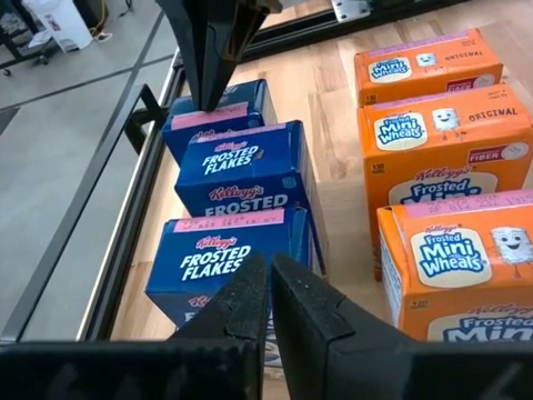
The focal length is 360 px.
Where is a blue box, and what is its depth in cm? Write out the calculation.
Position in the image: (245, 109)
Edge pixels: (163, 138), (269, 92)
Span in the image = √((269 − 163)² + (138 − 92)²) = 116 px
Actual span ≈ 7.8 cm
Distance = focal length × actual span / span in the image = 360 × 7.8 / 116 = 24.2 cm
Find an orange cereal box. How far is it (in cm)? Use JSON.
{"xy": [450, 62], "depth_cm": 19.6}
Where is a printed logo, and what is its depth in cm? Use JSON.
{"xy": [401, 129], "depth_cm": 17.2}
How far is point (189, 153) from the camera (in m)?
0.213
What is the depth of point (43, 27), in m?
3.880
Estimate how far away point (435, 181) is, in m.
0.179
